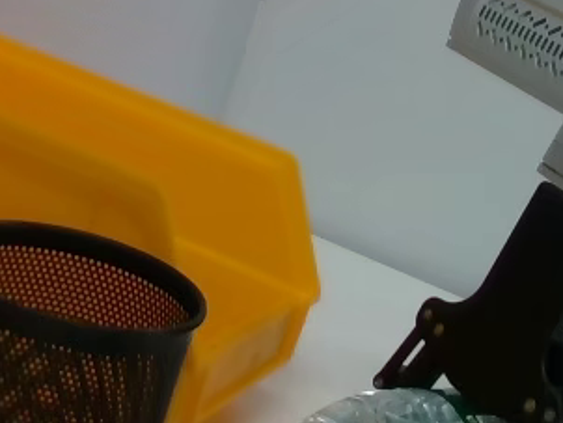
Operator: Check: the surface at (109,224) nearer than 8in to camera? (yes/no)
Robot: no
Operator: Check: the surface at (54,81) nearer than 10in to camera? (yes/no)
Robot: no
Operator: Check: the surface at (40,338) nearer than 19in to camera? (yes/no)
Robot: yes
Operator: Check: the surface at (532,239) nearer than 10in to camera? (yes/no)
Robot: no
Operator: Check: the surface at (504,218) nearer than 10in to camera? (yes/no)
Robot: no
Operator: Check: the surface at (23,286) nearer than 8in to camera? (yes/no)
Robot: no
